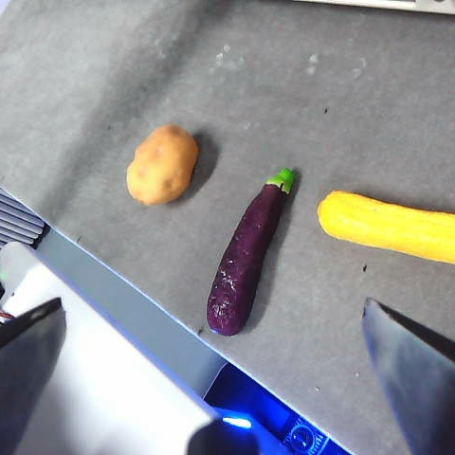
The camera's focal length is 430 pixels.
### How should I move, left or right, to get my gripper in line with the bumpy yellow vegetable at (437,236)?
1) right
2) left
1

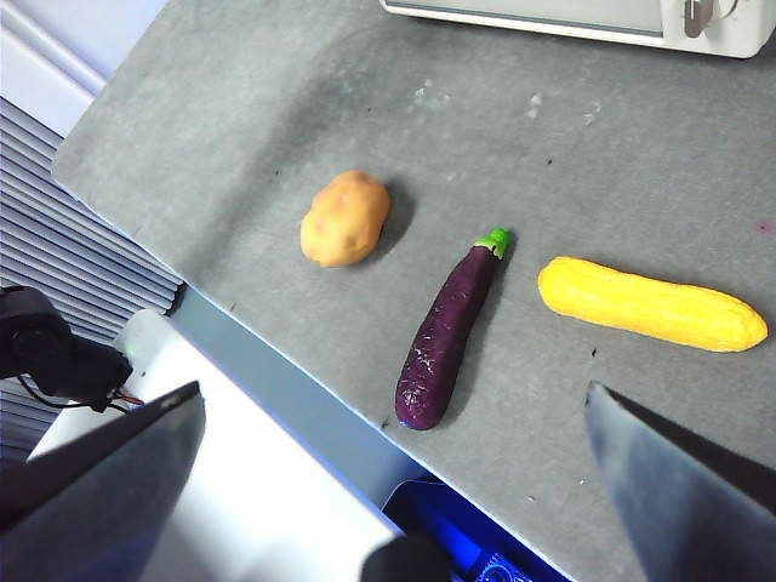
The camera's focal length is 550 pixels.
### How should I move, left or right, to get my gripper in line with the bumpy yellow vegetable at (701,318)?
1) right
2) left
1

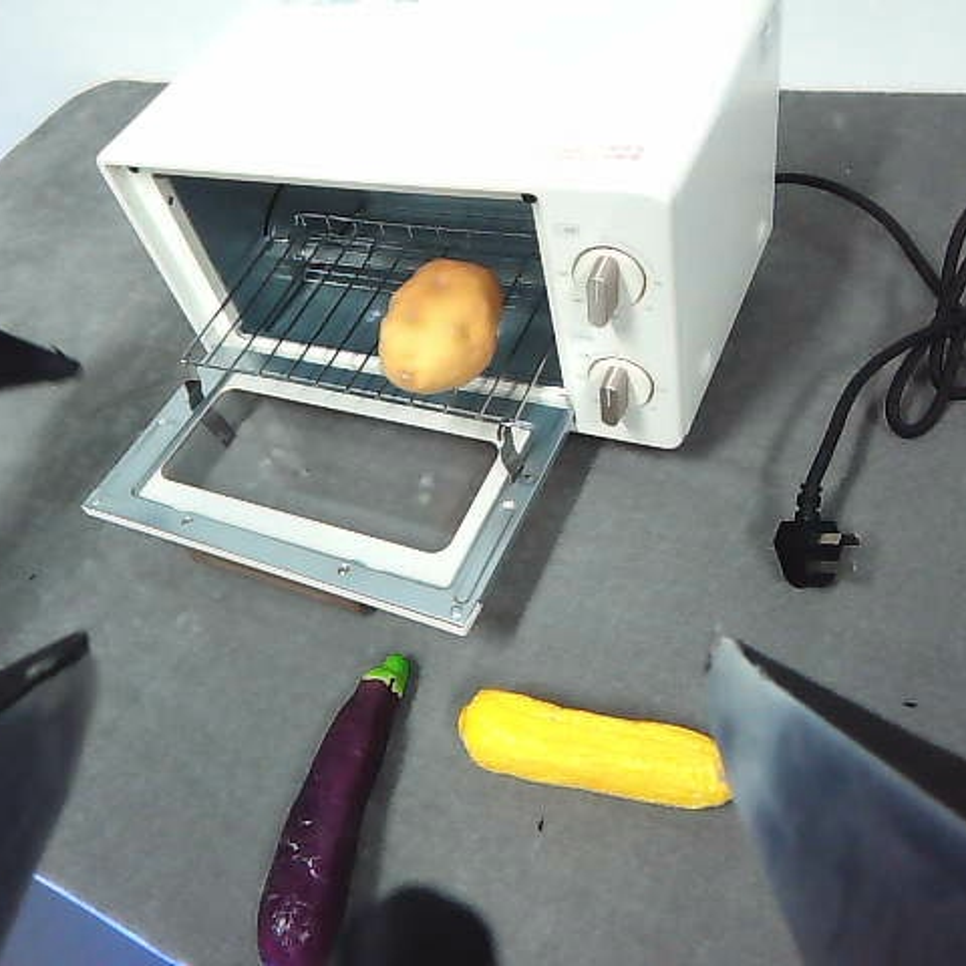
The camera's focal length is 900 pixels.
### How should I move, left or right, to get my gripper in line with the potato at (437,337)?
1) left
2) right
2

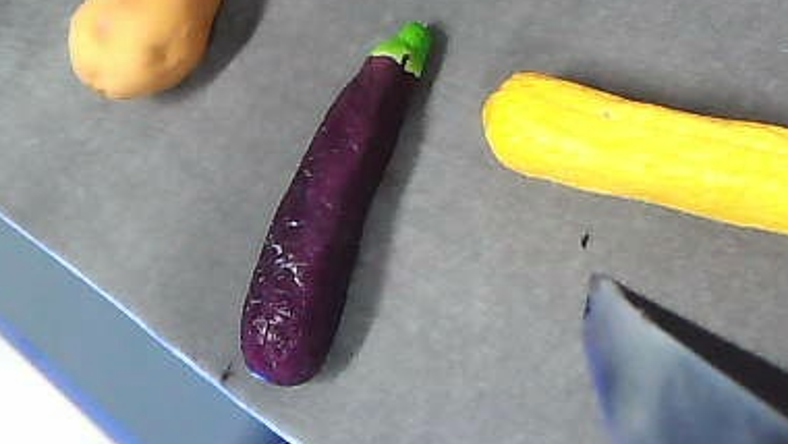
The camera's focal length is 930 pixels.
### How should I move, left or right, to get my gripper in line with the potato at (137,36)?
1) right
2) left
2

